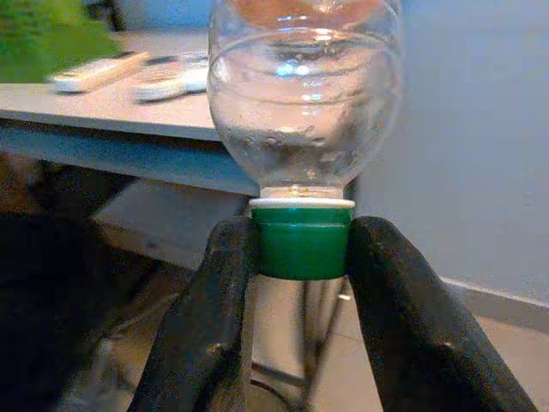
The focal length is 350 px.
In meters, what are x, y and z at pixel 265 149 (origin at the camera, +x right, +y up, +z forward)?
(-0.002, 0.015, 0.100)

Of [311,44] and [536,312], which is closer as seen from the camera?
[311,44]

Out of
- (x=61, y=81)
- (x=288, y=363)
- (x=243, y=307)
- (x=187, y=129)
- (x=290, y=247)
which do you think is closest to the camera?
(x=243, y=307)

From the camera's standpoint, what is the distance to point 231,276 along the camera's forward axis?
0.224 feet

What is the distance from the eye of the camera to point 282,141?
9.8cm

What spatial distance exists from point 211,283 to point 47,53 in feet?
1.729

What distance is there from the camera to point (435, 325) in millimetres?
58

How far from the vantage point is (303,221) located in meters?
0.091

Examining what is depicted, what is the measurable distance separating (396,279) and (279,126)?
0.172ft

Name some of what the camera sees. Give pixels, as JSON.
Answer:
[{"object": "clear bottle", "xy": [305, 95]}]

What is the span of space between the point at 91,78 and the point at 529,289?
3.170 feet

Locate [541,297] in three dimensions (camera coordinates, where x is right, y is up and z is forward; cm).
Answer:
(62.2, -22.0, 79.4)

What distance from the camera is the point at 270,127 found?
9.8 cm

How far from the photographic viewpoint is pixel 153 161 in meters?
0.379

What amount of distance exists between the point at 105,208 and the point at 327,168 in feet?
2.685

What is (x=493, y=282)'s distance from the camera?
0.816 m

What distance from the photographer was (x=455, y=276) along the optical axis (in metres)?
0.841
